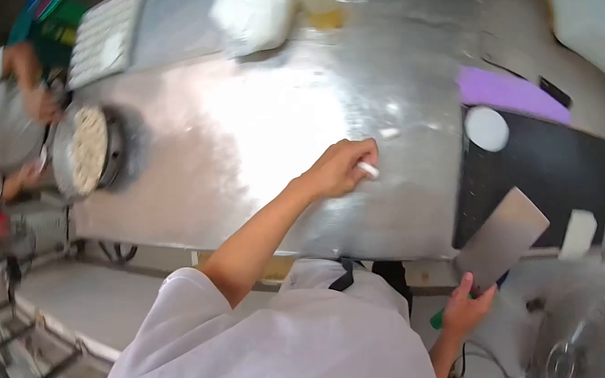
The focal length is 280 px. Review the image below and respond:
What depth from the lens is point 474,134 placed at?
0.482m

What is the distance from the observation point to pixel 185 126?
23.81 inches

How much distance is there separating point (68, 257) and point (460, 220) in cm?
229.7

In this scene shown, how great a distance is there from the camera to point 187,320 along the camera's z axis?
21.9 cm

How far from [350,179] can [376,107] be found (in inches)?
7.57

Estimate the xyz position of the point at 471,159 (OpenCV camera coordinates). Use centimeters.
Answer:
(34.2, -6.6, 48.9)

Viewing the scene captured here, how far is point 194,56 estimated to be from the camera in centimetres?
57.2

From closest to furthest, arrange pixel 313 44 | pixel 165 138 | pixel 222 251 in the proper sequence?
pixel 222 251 → pixel 313 44 → pixel 165 138

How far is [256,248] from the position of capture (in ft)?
1.280

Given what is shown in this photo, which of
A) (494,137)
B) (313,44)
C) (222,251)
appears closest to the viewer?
(222,251)

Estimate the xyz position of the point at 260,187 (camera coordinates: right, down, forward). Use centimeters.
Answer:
(-8.9, -0.4, 59.2)

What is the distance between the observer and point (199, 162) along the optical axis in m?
0.612

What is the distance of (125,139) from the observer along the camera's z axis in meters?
0.640

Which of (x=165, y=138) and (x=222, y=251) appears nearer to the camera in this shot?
(x=222, y=251)

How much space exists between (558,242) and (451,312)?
1.278 ft

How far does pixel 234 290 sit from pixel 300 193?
0.179m

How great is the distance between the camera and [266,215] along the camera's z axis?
414mm

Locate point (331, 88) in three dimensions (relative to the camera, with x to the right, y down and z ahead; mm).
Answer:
(59, -208, 549)

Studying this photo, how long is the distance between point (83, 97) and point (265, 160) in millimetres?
646

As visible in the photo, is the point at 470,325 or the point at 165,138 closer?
the point at 470,325

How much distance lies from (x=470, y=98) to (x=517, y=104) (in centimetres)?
12.4

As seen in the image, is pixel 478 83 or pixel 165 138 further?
pixel 165 138

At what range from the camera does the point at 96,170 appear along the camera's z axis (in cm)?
59.6
